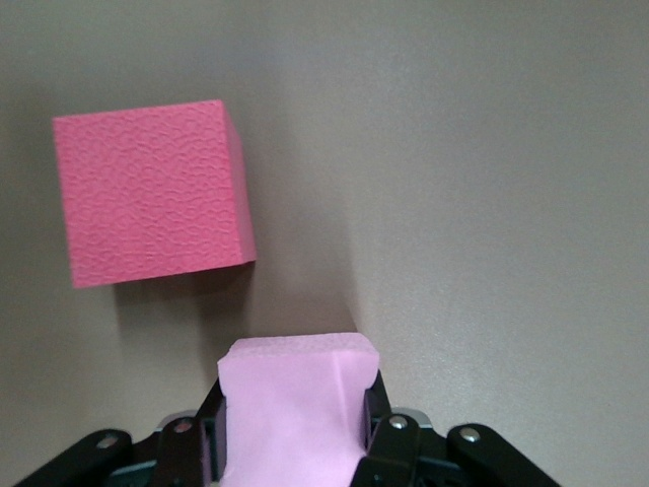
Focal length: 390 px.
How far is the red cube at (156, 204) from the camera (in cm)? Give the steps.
Physical size ≈ 6.0 cm
Opposite edges: (144, 108), (165, 275)
Size in the image = √((165 - 144)² + (275 - 108)²) = 168 px
Depth = focal length · physical size / size in the image = 390 · 6.0 / 168 = 13.9 cm
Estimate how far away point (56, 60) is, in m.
0.197
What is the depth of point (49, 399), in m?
0.194
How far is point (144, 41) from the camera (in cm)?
19.8
